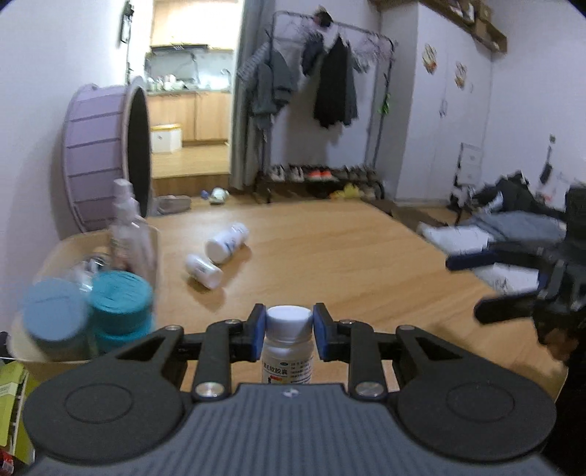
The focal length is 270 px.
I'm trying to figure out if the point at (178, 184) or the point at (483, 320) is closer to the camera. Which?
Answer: Going with the point at (483, 320).
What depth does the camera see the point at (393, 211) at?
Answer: Its depth is about 6.4 feet.
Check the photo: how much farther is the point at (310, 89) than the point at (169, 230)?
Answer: The point at (310, 89) is 4.9 feet farther back.
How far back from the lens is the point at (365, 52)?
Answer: The camera is 5.7 feet from the point at (365, 52).
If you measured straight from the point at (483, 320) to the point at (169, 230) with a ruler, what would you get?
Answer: ~1.5 feet
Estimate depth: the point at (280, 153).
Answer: 7.0 feet or so.
